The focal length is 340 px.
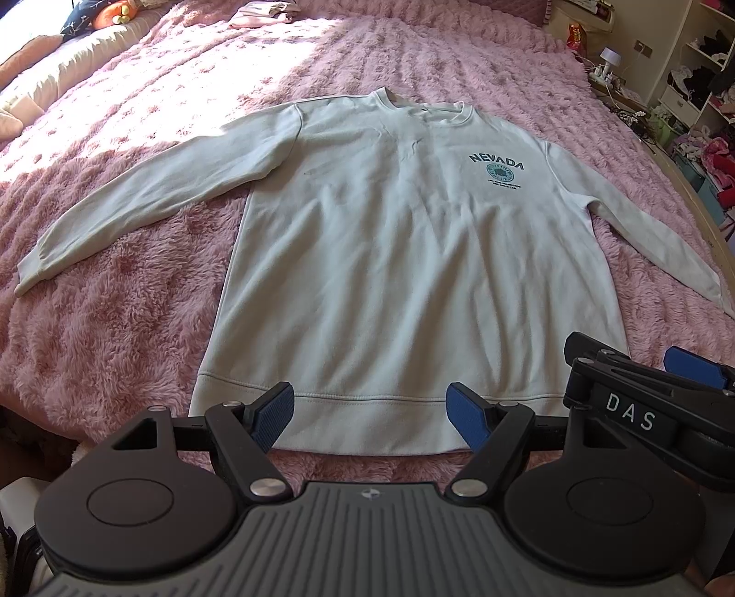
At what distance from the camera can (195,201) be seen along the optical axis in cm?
37.4

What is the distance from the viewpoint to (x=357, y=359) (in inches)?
11.78

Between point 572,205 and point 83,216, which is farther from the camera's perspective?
point 572,205

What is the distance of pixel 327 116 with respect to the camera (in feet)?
1.66

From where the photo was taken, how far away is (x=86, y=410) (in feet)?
0.72

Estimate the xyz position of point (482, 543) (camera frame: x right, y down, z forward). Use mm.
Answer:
(20, 41, 47)

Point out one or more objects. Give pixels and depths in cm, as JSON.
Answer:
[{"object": "pale sweatshirt", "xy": [391, 256], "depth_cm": 36.3}, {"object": "fluffy pink bedspread", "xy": [115, 331], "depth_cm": 27.0}]

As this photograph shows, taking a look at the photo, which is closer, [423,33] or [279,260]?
[279,260]

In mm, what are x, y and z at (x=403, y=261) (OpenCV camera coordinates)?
(37, -47, 361)

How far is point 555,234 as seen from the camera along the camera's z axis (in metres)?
0.41

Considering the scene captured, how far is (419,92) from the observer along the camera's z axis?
0.62 meters

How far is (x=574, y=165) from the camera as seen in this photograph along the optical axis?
523 mm

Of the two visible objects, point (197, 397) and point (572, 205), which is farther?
point (572, 205)

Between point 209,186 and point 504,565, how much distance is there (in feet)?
1.51

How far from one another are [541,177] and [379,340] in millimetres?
403

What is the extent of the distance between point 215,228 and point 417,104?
46.0 cm

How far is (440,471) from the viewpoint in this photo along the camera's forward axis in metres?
0.26

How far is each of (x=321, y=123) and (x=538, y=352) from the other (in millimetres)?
450
